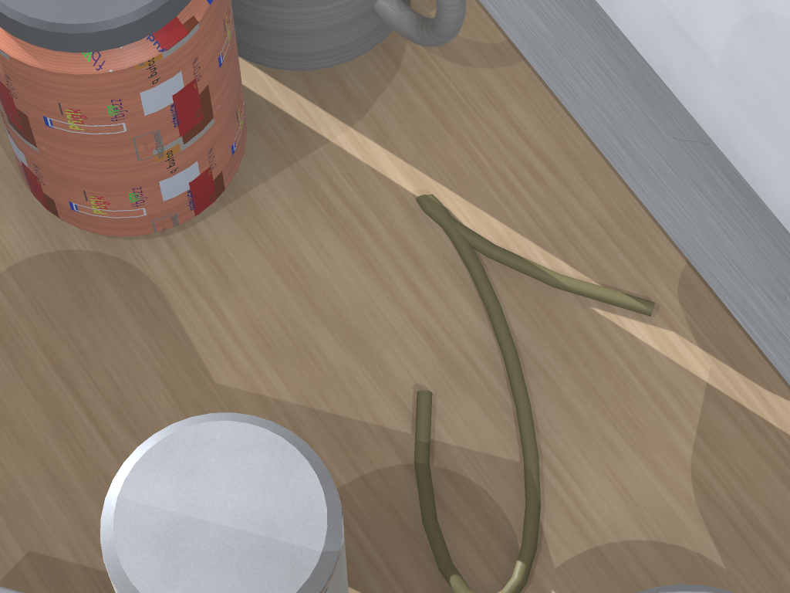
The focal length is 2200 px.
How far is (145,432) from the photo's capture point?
73.6cm

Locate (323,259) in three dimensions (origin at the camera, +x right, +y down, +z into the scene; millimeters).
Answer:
(-25, -13, 762)

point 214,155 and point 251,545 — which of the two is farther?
point 214,155

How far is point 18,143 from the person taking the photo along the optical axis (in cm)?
72.9

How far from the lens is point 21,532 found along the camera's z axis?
0.721 meters

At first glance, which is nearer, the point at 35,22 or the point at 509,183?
the point at 35,22

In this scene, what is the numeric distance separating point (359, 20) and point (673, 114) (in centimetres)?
72.8

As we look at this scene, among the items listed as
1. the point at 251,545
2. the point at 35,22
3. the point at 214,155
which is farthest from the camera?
the point at 214,155

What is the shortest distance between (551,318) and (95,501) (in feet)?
0.545

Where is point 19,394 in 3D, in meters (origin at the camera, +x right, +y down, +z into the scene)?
(-0.126, 0.033, 0.741)

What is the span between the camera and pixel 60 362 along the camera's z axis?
74.6cm

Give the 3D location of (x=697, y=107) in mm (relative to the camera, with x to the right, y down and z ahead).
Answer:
(201, -125, 1458)

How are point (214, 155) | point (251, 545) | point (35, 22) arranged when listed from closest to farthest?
point (251, 545), point (35, 22), point (214, 155)

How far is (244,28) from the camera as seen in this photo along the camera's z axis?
2.544 ft

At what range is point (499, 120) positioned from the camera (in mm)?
785

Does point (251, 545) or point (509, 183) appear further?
point (509, 183)

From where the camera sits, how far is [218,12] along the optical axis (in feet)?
2.234

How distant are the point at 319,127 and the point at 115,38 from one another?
146 millimetres

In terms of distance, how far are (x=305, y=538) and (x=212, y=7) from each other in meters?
0.176

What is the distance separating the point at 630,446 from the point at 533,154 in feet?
0.374

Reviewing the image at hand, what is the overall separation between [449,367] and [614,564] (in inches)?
3.44

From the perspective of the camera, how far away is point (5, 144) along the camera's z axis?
0.781m

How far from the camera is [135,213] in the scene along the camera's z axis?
0.744 m
